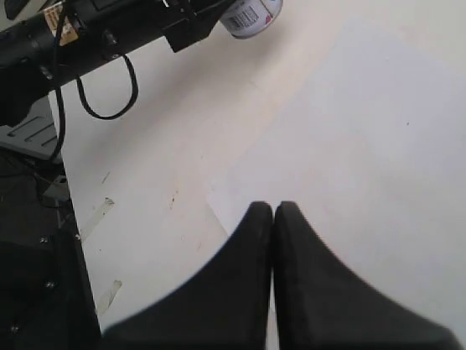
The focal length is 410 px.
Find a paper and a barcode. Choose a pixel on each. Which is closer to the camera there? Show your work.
Paper: at (405, 160), depth ≈ 31.8 cm
Barcode: at (246, 18), depth ≈ 39.0 cm
Compare the depths: 31.8 < 39.0
Answer: paper
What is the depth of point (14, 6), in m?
1.358
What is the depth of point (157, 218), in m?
0.465
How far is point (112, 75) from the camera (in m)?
0.686
